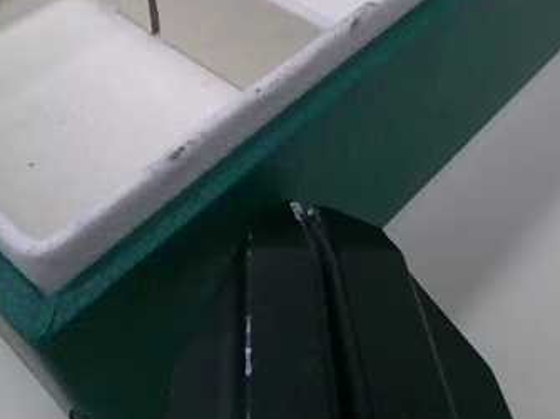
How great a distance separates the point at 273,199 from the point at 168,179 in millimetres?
20

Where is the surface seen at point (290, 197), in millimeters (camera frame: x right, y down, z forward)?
(1, -2, 103)

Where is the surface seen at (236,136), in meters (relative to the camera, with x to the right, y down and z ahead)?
(-0.006, -0.010, 0.090)

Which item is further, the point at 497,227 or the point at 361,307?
the point at 497,227

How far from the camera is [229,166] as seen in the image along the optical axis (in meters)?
0.089

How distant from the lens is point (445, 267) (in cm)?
14.5

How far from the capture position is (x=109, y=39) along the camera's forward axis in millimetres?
190

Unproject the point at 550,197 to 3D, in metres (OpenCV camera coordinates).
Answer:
(0.064, -0.003, 0.155)

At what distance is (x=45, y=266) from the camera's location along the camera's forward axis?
7.7cm

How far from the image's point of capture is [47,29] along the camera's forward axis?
0.195m

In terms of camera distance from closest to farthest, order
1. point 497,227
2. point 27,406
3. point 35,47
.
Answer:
point 27,406
point 497,227
point 35,47

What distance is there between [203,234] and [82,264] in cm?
1.7

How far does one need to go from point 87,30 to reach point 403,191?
10.9 centimetres

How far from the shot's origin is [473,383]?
0.066 m

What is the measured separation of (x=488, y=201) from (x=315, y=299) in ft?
0.317

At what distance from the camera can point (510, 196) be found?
0.156 meters

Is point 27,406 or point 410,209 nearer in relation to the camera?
point 27,406

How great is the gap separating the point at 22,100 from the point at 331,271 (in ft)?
0.437

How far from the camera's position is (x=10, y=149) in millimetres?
166

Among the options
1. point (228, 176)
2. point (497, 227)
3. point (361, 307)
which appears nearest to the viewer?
point (361, 307)

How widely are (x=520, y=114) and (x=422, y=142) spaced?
0.046m

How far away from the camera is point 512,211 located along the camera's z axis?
153mm

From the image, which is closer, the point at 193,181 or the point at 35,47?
the point at 193,181
